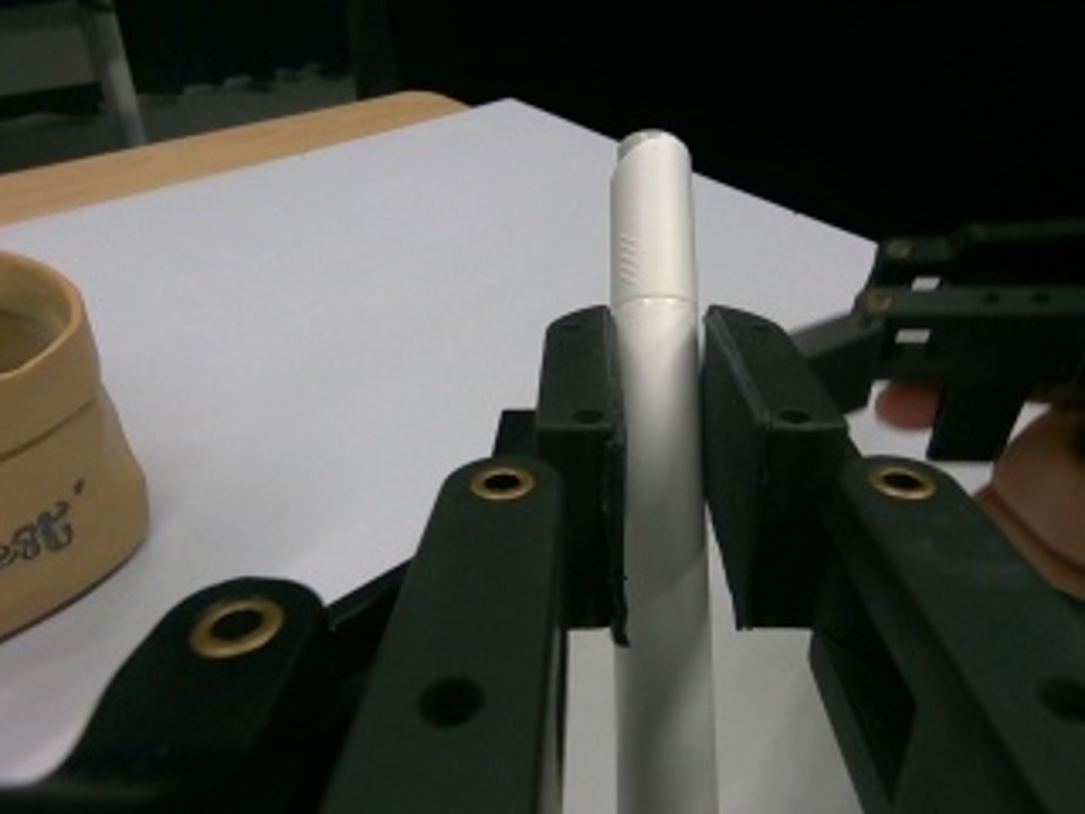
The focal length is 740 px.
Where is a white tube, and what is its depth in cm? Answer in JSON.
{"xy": [662, 659], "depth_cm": 9.3}
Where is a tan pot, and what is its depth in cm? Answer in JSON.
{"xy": [15, 473], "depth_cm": 17.0}
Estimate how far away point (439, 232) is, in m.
0.399
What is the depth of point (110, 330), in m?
0.296
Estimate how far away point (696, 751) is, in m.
0.095
